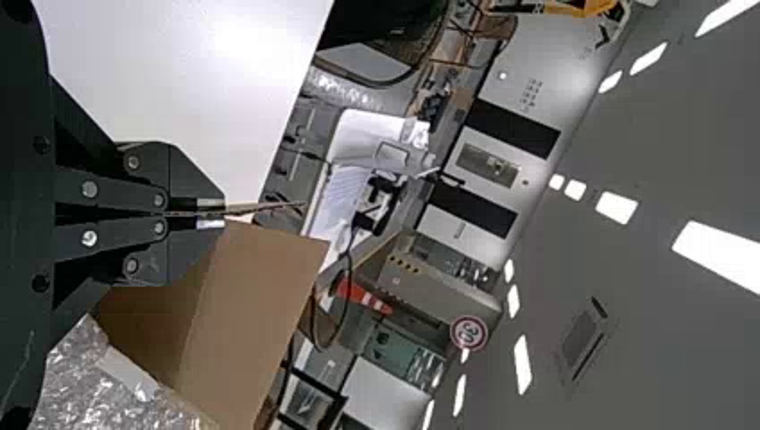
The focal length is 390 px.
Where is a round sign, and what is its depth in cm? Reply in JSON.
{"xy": [468, 332], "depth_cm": 484.6}
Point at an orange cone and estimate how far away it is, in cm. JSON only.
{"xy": [364, 294], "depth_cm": 494.1}
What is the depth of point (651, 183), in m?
4.140
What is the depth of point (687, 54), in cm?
488.9
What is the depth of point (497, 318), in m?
7.913
